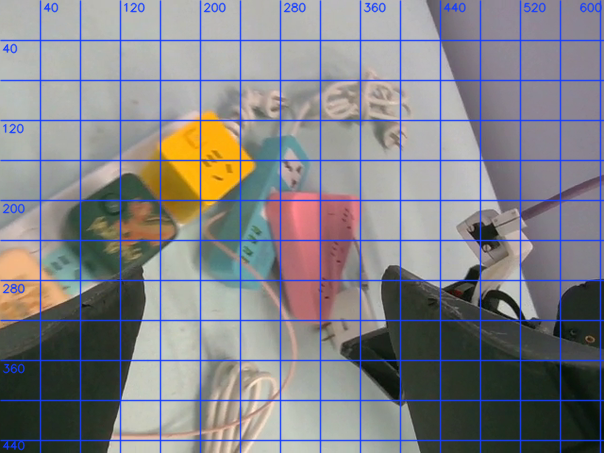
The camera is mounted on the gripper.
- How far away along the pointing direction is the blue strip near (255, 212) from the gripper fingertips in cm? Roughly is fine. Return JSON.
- {"value_cm": 17}
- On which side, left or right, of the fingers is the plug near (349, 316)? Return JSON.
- {"value": "right"}
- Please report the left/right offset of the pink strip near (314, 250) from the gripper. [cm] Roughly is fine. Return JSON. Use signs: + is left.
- {"left_cm": -5}
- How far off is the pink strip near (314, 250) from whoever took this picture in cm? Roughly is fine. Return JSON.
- {"value_cm": 39}
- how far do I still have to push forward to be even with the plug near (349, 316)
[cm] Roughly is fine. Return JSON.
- {"value_cm": 13}
